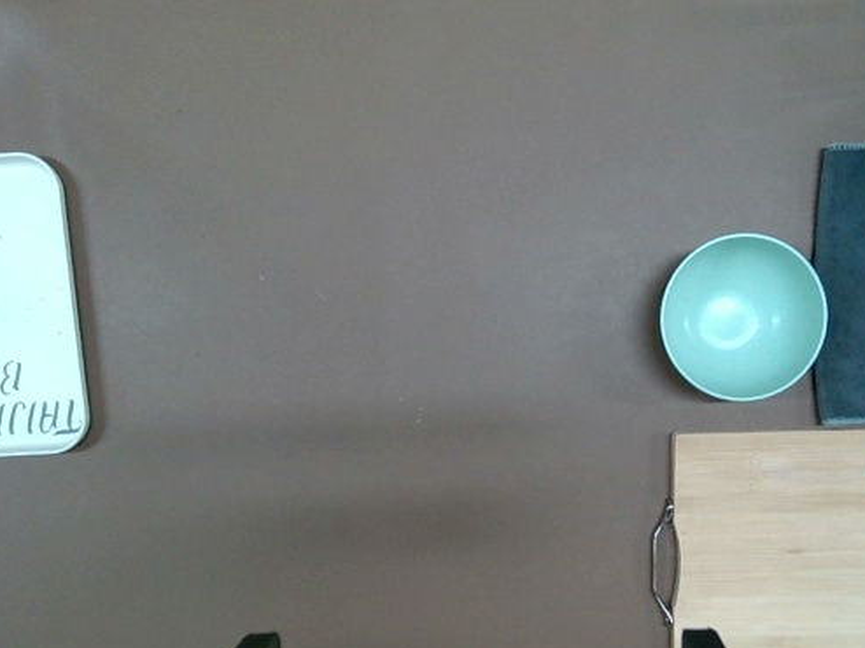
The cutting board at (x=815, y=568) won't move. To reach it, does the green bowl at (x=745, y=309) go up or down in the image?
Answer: down
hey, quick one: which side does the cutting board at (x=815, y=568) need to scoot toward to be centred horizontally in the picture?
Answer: left
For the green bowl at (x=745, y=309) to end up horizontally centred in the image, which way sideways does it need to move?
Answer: left
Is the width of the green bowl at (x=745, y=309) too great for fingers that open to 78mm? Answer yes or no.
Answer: Yes
